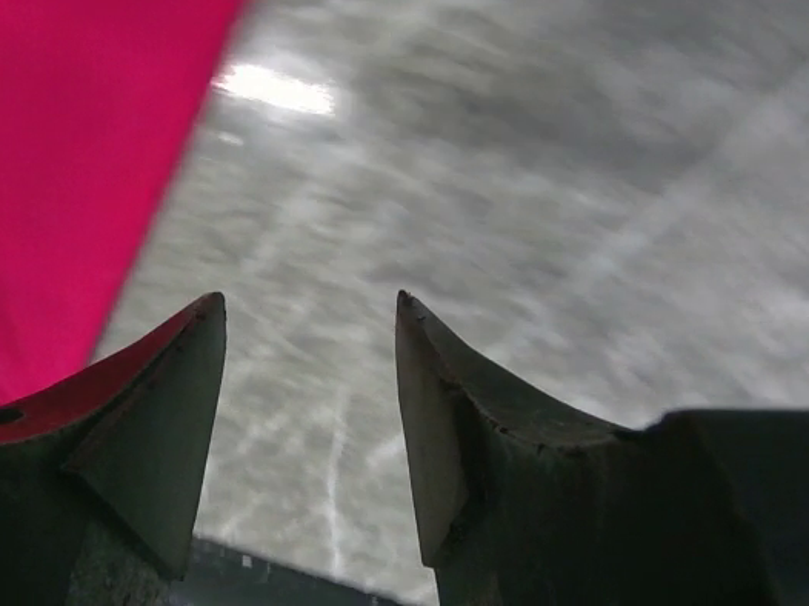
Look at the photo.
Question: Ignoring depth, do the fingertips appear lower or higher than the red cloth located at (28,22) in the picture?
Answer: Lower.

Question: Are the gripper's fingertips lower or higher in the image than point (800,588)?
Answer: Higher.

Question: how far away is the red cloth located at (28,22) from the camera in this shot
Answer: Approximately 22.0 centimeters.

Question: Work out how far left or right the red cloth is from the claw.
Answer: Left: 10.6 centimeters.

